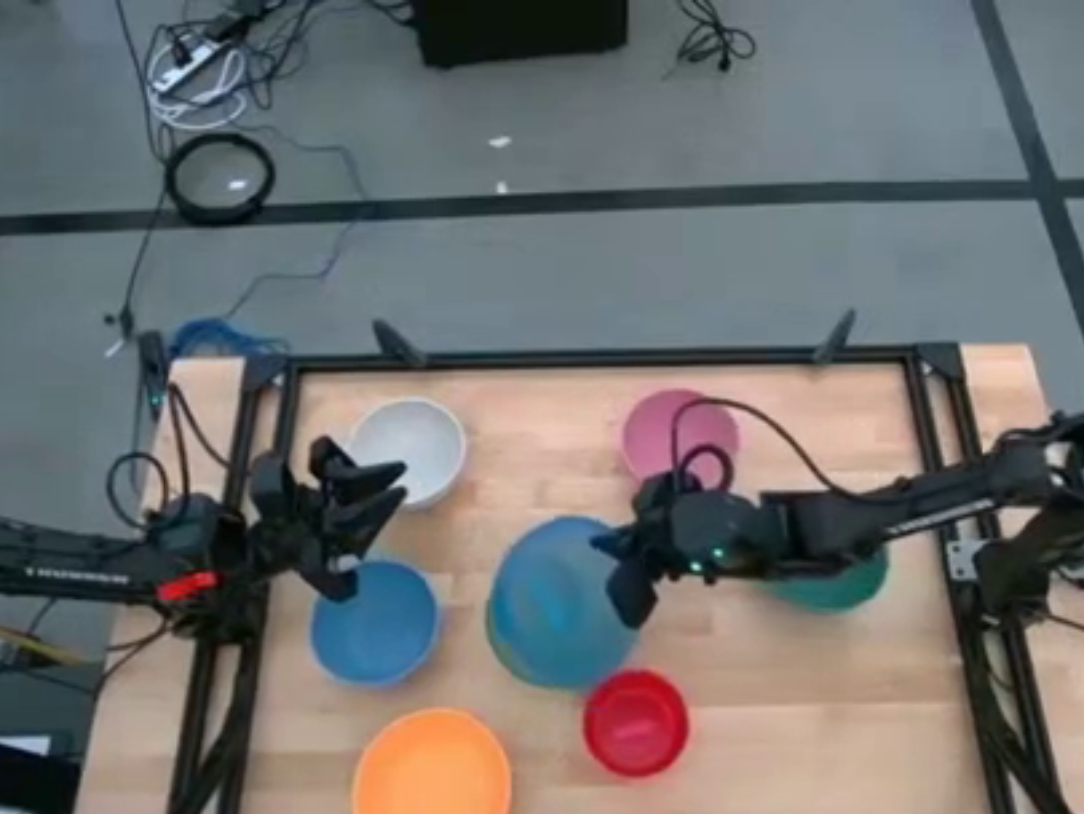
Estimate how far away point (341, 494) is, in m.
0.859
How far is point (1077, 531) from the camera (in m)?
0.772
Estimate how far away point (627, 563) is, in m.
0.837
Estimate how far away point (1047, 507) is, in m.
0.696
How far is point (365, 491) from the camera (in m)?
0.858
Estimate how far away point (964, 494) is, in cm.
70.3
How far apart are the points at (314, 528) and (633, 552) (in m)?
0.312
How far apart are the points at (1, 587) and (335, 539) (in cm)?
35.3
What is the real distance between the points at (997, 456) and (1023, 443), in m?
0.022
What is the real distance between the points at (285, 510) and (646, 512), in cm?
33.9
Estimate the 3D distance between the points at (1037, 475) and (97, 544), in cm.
85.2
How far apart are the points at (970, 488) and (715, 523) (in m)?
0.211
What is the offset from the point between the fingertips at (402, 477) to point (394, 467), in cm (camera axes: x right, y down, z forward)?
-1.0, -1.1, 1.1
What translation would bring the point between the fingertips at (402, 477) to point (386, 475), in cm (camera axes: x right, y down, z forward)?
-2.0, -0.3, 1.8
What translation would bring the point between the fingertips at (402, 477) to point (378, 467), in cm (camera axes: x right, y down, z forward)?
-2.7, -1.1, 1.4
